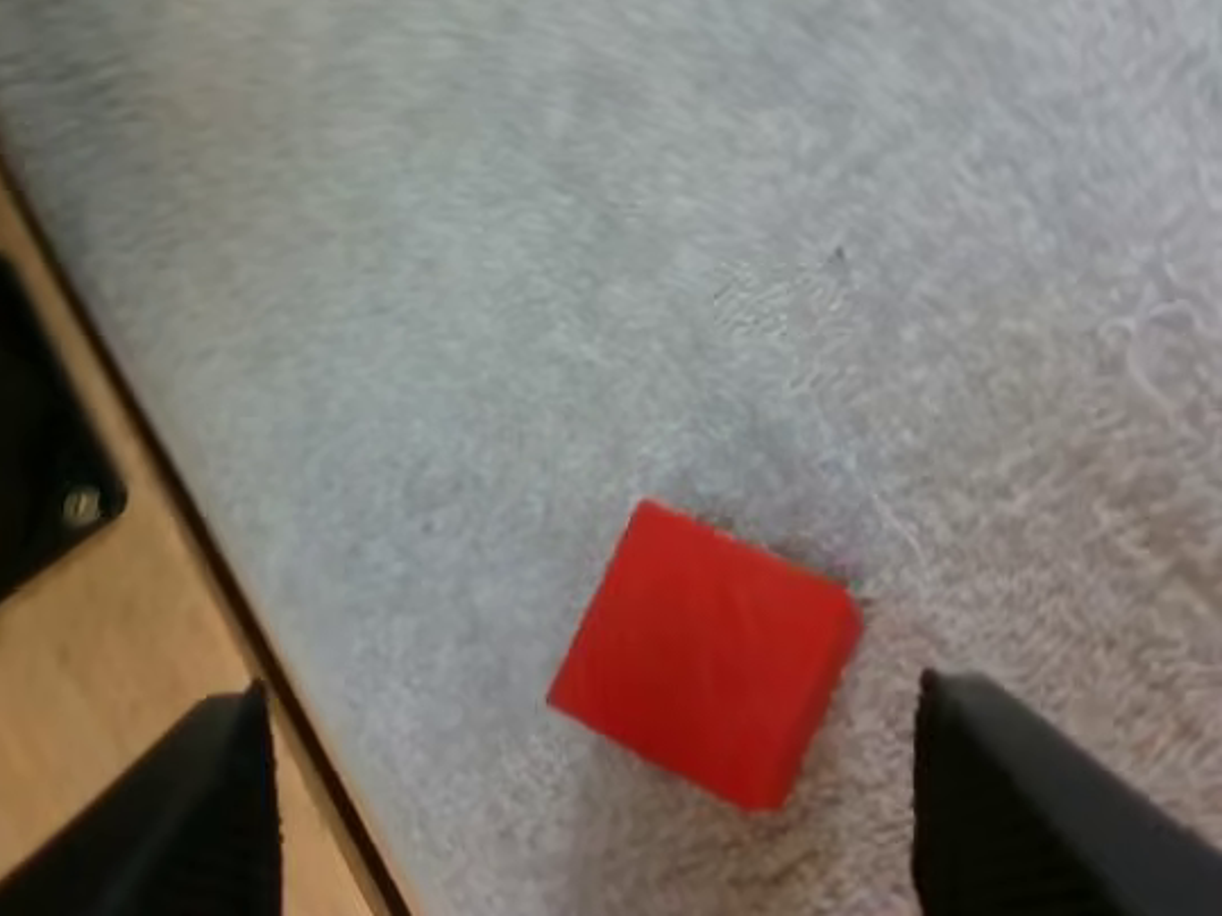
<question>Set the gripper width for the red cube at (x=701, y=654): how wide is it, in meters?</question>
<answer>roughly 0.042 m</answer>
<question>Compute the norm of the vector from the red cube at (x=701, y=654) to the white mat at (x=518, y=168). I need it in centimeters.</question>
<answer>Just about 12.2 cm.</answer>
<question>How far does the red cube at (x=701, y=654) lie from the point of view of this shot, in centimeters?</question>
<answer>22.5 cm from the camera.</answer>
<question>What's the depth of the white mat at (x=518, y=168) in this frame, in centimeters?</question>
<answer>It's roughly 30.0 cm from the lens.</answer>
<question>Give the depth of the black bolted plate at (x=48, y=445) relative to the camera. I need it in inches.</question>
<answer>Roughly 12.4 in.</answer>
